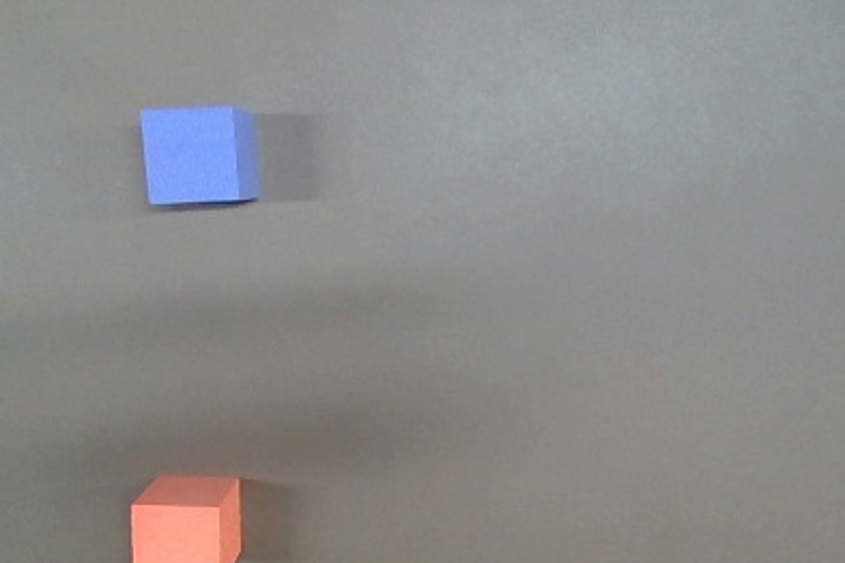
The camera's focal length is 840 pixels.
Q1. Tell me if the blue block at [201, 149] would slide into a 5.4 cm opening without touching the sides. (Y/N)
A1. N.

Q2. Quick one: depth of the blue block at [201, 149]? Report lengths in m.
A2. The blue block at [201, 149] sits about 0.529 m away.

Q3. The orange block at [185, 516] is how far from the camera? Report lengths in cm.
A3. The depth is 57.1 cm.

